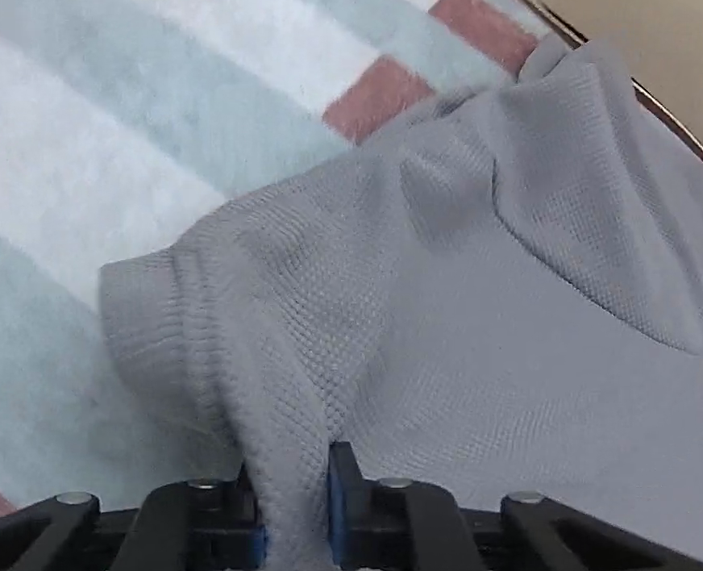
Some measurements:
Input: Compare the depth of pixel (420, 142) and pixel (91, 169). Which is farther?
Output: Pixel (420, 142)
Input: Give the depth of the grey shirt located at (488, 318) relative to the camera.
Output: 23.2 cm
